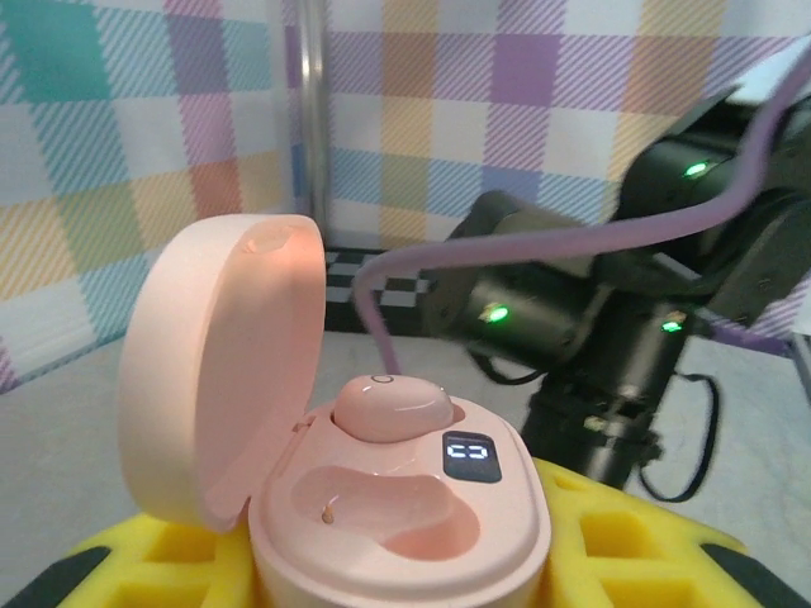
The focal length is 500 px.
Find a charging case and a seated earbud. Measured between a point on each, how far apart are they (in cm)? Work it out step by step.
Charging case: at (393, 508), depth ≈ 6.6 cm
Seated earbud: at (390, 413), depth ≈ 8.0 cm
Difference in the image plane ≈ 0.9 cm
Depth difference = 8.0 - 6.6 = 1.4 cm
Straight-line distance = sqrt(difference in the image plane^2 + depth difference^2) = sqrt(0.9^2 + 1.4^2) = 1.7 cm
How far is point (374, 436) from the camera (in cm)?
7.9
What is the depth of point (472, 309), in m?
0.200
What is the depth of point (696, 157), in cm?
21.2
